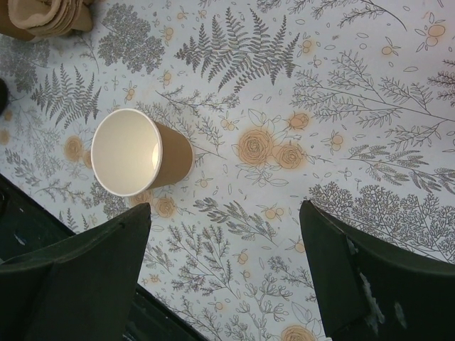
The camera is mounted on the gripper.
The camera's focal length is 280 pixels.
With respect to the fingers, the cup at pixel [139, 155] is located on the left.
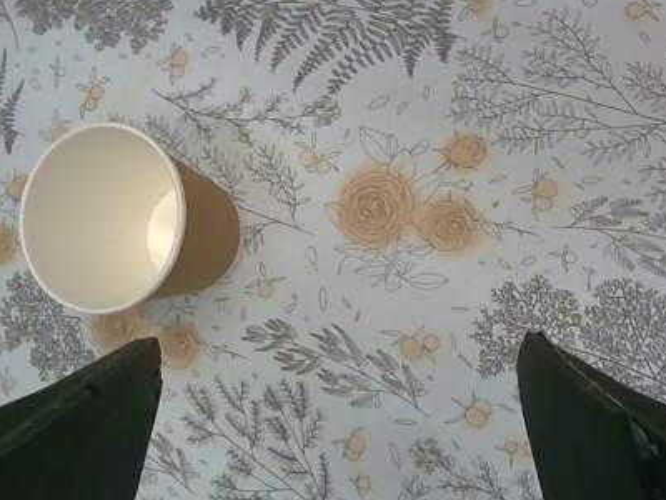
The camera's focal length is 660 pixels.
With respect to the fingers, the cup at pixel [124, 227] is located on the left.
